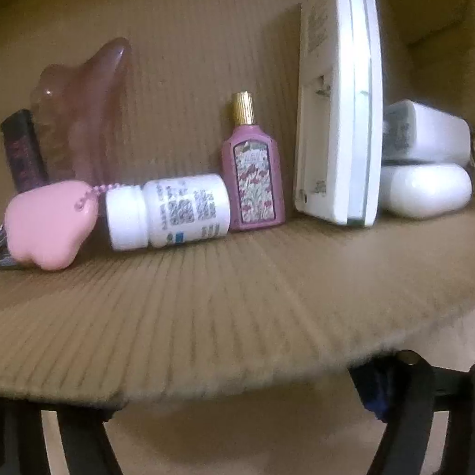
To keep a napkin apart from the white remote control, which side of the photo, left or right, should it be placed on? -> left
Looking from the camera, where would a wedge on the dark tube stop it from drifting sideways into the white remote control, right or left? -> right
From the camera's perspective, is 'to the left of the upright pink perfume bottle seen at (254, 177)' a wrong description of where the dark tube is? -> no
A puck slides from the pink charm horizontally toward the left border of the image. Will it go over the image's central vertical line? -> no
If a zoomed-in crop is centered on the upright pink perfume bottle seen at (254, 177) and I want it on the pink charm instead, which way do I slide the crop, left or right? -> left
